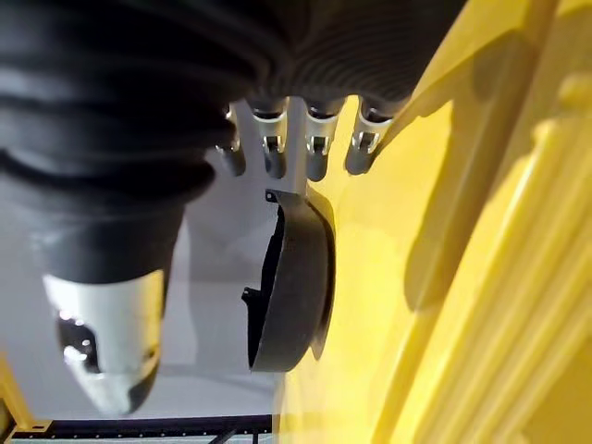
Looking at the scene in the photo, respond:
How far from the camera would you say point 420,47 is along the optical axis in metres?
0.075

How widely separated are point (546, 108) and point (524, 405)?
10.7 centimetres

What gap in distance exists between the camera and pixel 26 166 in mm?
53

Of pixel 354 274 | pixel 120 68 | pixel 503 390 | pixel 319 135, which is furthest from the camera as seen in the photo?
pixel 354 274

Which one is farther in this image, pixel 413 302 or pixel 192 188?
pixel 413 302

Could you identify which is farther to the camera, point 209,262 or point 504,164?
point 209,262

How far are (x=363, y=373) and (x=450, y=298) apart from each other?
9.0cm

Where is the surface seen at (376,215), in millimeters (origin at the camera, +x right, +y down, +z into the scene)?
(60, -13, 184)

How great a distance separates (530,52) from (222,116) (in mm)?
89

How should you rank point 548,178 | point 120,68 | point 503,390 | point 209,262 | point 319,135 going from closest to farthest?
1. point 120,68
2. point 548,178
3. point 503,390
4. point 319,135
5. point 209,262

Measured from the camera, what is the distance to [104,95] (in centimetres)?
4.5

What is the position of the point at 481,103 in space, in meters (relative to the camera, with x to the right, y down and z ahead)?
(0.066, -0.044, 0.097)

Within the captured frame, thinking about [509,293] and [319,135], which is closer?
[509,293]

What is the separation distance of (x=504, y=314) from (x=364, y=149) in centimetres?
9.9

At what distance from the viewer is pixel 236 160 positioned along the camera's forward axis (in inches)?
7.27

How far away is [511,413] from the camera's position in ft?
0.377

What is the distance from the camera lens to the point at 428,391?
0.427ft

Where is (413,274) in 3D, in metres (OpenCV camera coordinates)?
(0.062, 0.018, 0.136)

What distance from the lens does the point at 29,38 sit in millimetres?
41

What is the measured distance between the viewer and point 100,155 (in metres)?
0.049

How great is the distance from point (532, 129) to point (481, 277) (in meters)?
0.049

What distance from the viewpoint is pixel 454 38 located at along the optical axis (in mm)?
110

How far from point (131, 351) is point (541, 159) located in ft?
0.401
